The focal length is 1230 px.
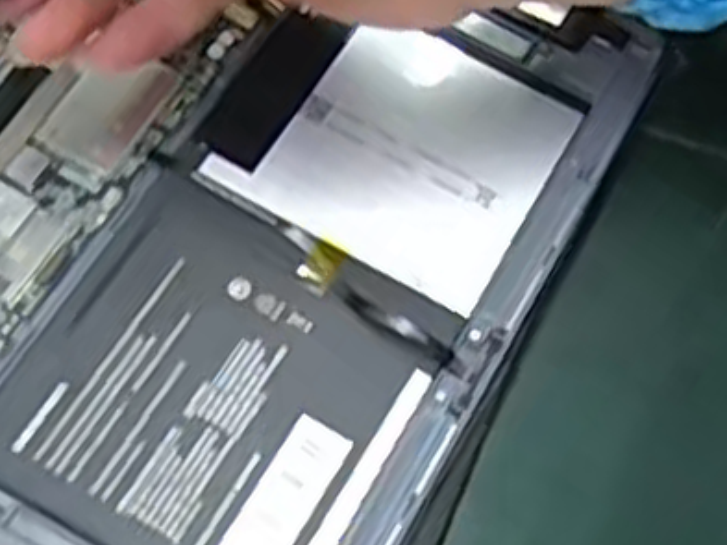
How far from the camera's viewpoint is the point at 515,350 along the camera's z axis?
0.318m

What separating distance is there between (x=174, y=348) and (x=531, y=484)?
97 millimetres

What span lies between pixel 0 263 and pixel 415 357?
109 millimetres

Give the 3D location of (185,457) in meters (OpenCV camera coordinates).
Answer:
(-0.043, 0.045, 0.298)

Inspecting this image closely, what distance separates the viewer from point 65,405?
0.985ft

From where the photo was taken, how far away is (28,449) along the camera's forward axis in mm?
294

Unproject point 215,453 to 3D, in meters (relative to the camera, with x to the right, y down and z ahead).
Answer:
(-0.036, 0.044, 0.299)

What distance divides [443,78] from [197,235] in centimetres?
9.0

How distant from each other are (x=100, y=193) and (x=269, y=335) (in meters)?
0.061

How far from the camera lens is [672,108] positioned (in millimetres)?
368

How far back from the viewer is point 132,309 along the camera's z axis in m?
0.313

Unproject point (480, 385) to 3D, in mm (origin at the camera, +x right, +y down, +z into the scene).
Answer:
(30, 29, 314)

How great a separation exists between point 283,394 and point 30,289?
7.1 cm

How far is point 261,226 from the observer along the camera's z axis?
12.81 inches

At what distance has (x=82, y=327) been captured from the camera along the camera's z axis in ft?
1.017

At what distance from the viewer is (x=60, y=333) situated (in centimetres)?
30.9

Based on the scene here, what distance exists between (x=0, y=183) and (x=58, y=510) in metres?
0.090

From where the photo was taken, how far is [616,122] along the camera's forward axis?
0.355 metres
